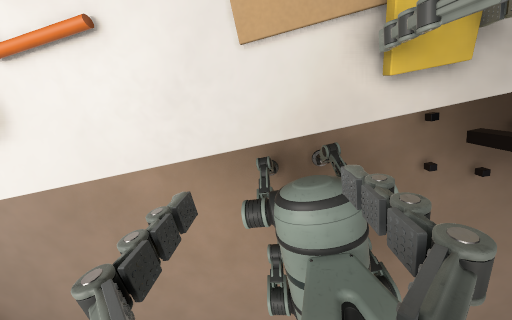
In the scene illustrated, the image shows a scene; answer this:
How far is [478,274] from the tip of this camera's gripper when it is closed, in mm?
109

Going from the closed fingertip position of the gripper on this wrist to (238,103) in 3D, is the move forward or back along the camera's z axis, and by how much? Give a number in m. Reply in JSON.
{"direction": "forward", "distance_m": 0.119}

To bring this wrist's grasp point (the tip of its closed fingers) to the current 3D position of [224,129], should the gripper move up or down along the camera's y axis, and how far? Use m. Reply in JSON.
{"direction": "up", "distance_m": 0.070}

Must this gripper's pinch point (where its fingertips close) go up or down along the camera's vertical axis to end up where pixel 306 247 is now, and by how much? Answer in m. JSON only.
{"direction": "down", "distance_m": 0.202}

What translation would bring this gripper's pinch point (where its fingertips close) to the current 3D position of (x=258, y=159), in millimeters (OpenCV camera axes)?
(5, -27, 714)

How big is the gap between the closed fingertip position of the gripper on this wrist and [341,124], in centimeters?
18.1

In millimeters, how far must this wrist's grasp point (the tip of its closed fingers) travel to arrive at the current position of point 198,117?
180

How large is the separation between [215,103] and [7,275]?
8.088 feet

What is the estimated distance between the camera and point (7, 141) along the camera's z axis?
0.309 metres

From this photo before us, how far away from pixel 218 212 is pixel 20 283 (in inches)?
70.76

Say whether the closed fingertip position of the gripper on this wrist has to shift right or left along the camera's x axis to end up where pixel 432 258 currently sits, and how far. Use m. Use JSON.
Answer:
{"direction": "right", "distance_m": 0.049}

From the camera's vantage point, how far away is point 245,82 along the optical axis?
25.8cm

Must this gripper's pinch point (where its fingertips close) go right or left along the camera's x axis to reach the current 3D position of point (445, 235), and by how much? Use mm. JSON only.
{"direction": "right", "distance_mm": 59}

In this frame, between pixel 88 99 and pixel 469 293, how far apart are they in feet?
1.328

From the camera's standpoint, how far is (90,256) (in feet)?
4.474

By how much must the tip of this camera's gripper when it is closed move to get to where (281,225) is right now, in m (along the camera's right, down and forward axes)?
(0.063, 0.153, 0.362)

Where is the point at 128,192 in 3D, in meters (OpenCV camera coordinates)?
(-0.804, 0.205, 1.184)

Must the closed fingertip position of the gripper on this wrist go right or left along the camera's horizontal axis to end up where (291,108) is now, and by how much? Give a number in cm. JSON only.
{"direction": "right", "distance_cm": 4.3}

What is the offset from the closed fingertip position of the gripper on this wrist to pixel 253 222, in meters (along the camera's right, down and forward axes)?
(-0.014, 0.164, 0.420)

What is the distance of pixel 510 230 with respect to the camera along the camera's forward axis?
1.086m
